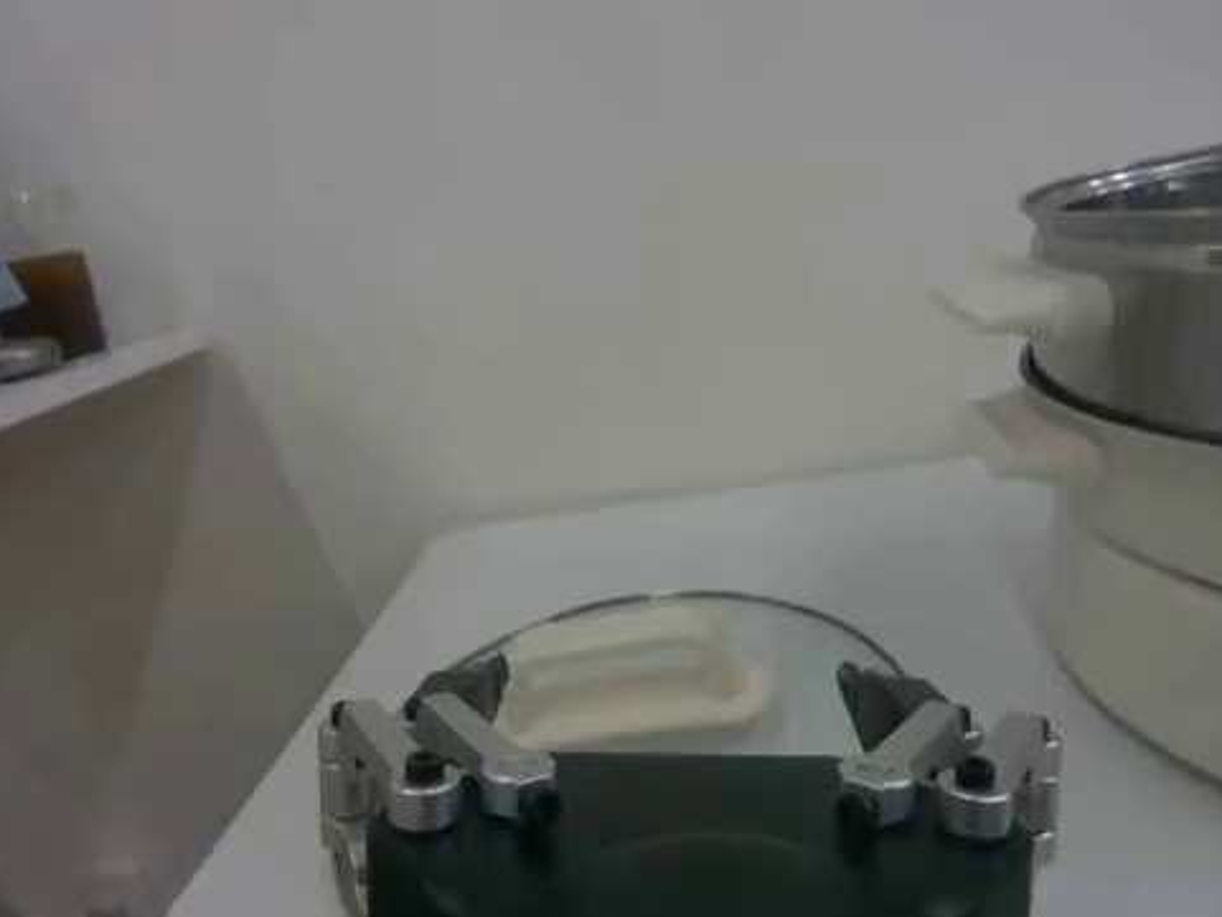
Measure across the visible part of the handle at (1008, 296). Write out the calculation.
Physical size ≈ 6.4 cm
Edges: (949, 288), (1110, 311)
Apparent size = √((1110 - 949)² + (311 - 288)²) = 163 px
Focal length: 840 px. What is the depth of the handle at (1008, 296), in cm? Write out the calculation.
Distance = focal length · physical size / apparent size = 840 · 6.4 / 163 = 33.0 cm
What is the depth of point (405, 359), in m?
0.69
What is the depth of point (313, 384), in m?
0.71
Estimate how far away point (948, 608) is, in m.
0.48
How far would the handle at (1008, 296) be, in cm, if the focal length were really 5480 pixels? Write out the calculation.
Distance = focal length · physical size / apparent size = 5480 · 6.4 / 163 = 215.2 cm
